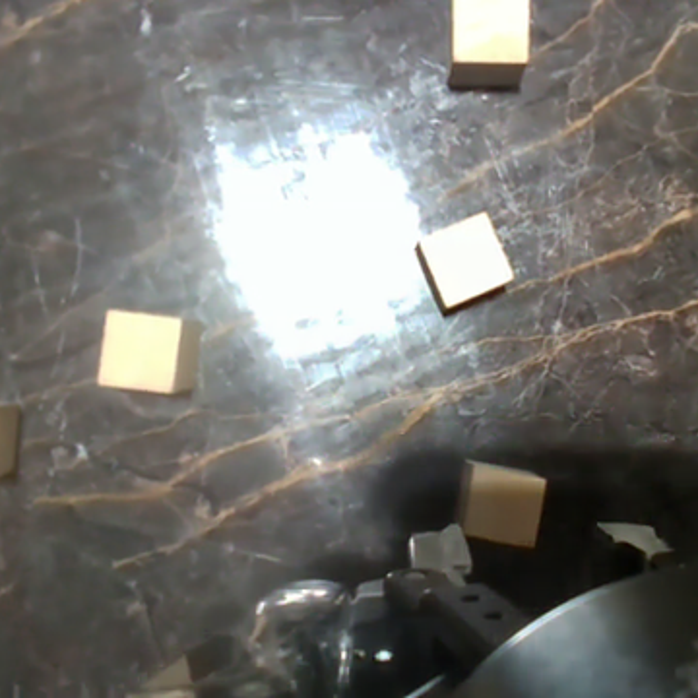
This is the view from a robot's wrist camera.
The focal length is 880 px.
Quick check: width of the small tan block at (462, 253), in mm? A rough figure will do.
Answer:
20 millimetres
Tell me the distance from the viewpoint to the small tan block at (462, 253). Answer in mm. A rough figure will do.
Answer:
229 millimetres
